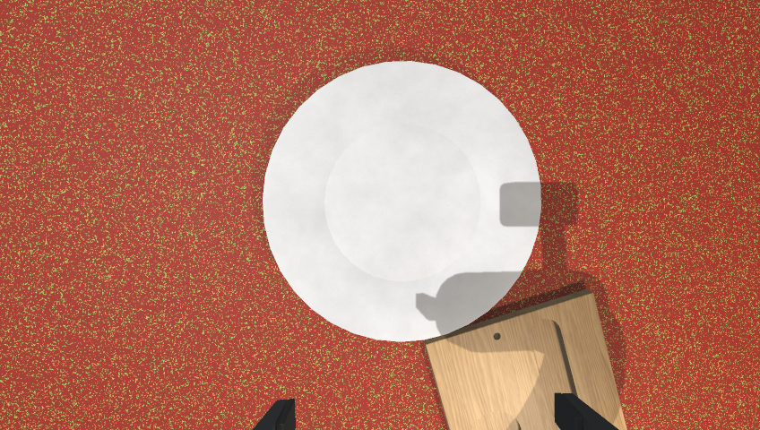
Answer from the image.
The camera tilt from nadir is 6 degrees.
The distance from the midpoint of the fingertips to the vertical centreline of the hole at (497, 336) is 0.14 meters.
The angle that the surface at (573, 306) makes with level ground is 0 degrees.
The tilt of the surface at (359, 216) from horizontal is 0 degrees.
